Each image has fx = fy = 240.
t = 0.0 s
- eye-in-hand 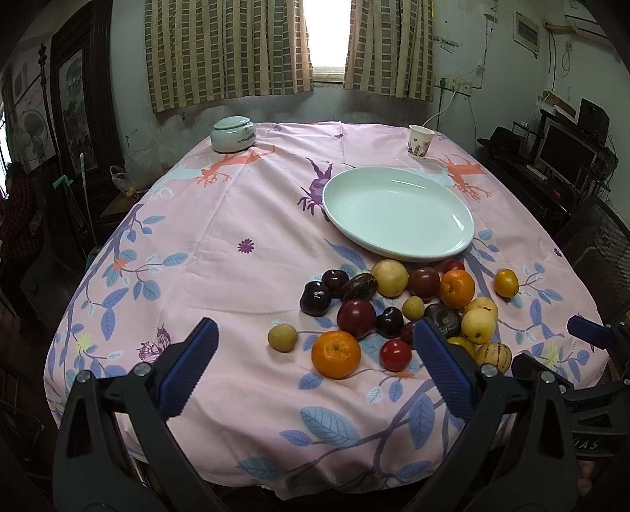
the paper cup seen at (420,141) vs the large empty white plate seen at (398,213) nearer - The large empty white plate
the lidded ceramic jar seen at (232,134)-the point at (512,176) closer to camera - The lidded ceramic jar seen at (232,134)
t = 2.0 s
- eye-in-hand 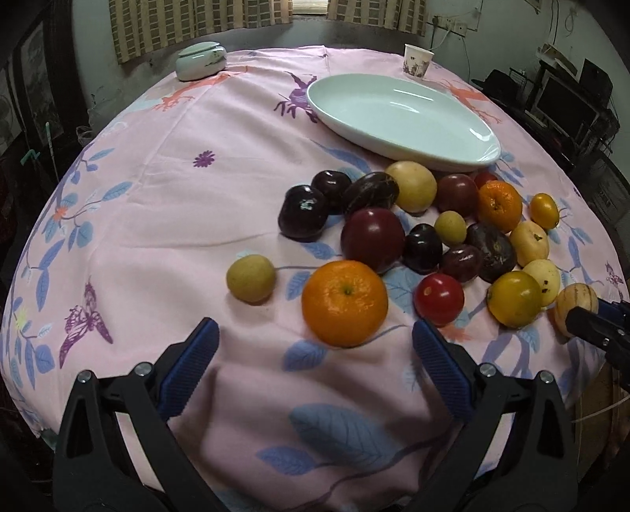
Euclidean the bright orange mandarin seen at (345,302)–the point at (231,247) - 4 in
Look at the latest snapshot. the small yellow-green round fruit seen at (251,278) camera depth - 5 in
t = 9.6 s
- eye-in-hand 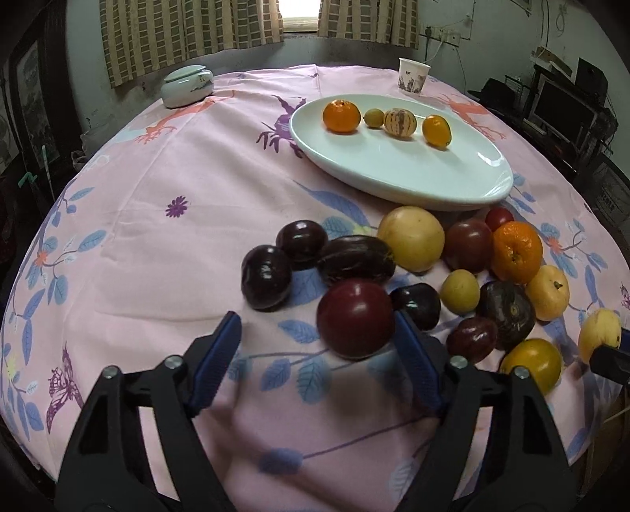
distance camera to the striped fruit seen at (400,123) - 9 in
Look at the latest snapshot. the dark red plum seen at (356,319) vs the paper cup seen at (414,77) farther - The paper cup
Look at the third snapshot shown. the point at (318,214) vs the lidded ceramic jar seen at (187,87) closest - The point at (318,214)
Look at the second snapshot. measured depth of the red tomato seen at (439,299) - 5 in
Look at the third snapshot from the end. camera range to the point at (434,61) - 35 in
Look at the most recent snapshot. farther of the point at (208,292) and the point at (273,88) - The point at (273,88)
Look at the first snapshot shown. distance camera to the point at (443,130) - 45 in
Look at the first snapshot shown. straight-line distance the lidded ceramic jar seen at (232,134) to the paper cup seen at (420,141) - 20 in
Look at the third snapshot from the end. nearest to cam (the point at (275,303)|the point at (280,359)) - The point at (280,359)
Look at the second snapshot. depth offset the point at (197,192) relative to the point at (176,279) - 2 in
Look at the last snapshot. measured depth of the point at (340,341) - 4 in
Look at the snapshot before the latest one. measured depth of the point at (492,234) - 6 in
